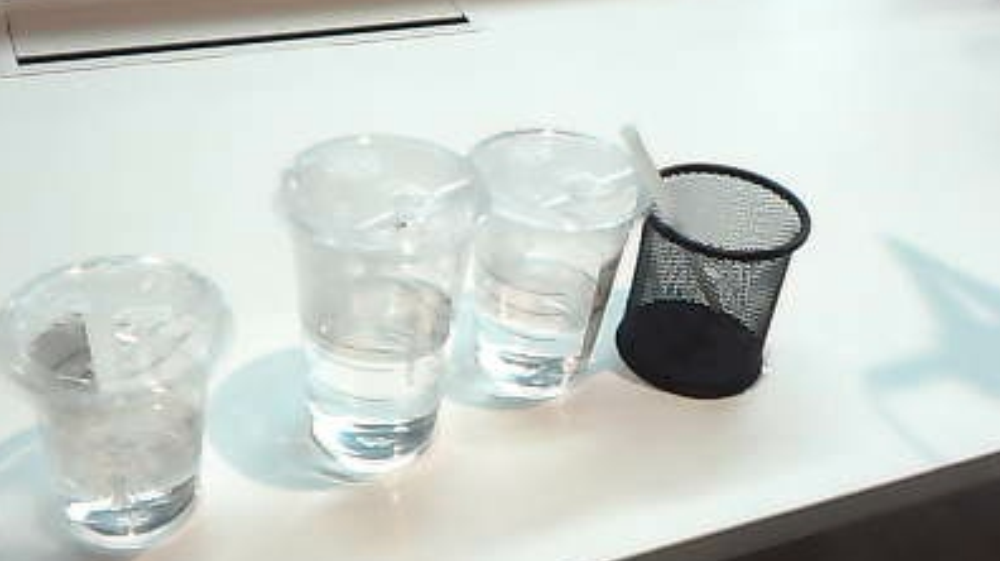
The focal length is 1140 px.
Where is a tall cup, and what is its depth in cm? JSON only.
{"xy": [380, 208], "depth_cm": 49.6}
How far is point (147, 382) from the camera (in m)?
0.463
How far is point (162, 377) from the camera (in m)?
0.467
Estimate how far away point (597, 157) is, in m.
0.589
